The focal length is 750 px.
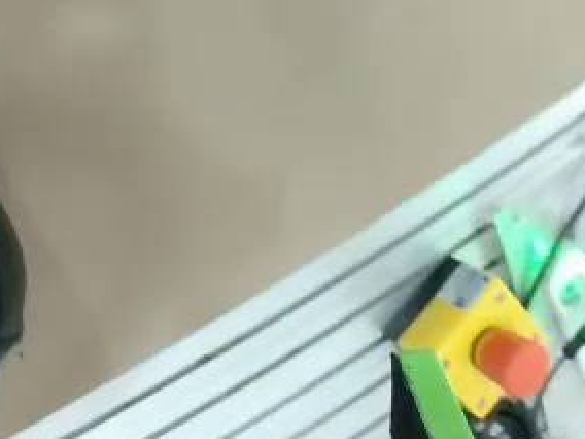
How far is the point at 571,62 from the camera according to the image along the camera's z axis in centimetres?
36.0

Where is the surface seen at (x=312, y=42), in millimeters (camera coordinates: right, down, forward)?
(9, -70, 294)

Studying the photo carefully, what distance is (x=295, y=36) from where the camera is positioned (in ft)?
0.953

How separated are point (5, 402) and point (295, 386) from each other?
0.253m

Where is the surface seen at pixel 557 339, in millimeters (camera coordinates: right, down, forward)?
(205, 92, 551)

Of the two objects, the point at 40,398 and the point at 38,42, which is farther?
the point at 40,398

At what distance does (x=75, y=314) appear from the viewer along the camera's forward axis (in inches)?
10.94

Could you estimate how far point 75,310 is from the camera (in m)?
0.277

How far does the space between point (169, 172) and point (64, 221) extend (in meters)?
0.044

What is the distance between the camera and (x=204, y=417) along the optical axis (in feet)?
1.543

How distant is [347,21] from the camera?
0.981 feet

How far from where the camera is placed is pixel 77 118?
0.855ft

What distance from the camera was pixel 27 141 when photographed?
10.02 inches

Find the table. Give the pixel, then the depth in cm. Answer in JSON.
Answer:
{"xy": [190, 19], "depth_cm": 27.0}

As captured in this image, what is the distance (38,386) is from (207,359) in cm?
18.9

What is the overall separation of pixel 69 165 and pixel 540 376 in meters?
0.326

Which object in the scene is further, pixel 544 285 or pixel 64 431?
pixel 544 285

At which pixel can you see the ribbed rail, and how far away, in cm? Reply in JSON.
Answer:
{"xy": [213, 392], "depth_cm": 46.9}

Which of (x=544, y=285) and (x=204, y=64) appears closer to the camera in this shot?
(x=204, y=64)
